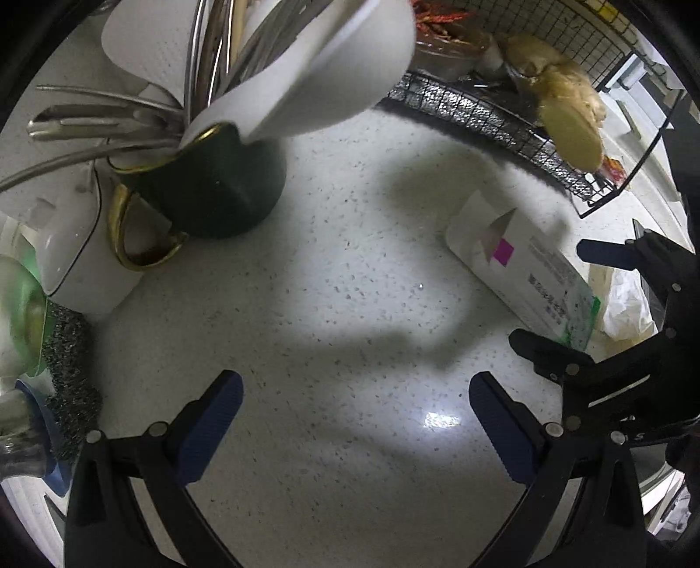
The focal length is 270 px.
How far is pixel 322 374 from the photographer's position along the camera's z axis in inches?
4.99

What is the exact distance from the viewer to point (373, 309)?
0.444ft

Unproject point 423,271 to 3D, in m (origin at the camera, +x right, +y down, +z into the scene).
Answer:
(0.038, -0.012, 0.142)

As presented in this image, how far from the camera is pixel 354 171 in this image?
5.88 inches

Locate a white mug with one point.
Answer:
(88, 253)

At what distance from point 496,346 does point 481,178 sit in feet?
0.374

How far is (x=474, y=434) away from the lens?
12.7 centimetres

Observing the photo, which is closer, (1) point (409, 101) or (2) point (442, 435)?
(2) point (442, 435)

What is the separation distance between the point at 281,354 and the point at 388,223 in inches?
3.57

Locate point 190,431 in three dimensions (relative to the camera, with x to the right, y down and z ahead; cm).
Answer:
(-5.0, 4.2, 6.1)

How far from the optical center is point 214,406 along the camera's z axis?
0.077 metres

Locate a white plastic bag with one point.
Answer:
[625,306]

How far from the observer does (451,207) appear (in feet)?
0.497

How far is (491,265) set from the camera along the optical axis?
14.6 centimetres

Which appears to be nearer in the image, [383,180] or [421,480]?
[421,480]

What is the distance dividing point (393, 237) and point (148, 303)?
14.9 cm

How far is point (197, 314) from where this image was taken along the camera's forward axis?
125 mm

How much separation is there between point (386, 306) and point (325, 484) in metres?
0.103

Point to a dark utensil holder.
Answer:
[218, 184]

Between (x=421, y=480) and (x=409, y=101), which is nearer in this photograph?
(x=421, y=480)
